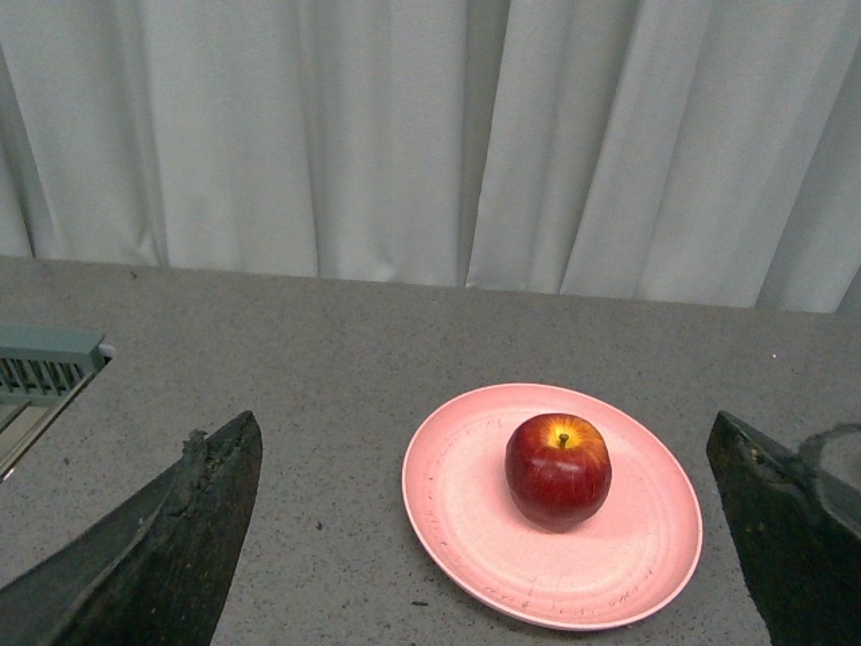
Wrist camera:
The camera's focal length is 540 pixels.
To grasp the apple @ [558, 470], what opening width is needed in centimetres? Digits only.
7.4
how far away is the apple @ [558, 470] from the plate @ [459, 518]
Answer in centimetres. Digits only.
8.9
